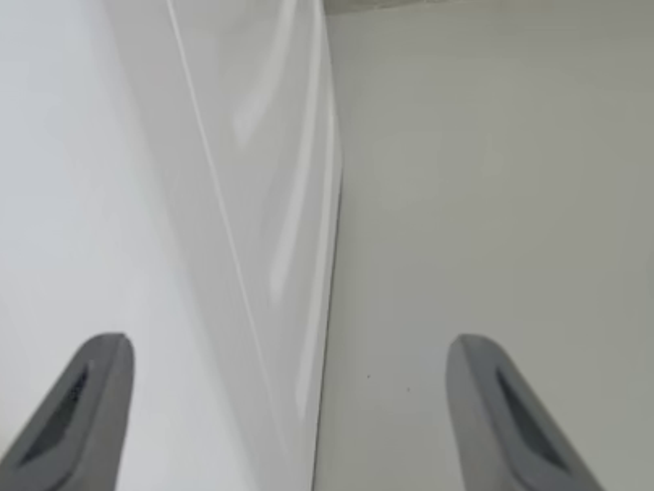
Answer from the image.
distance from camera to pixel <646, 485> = 44.5 cm.
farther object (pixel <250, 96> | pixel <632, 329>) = Pixel <632, 329>.
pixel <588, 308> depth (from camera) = 54.4 cm.
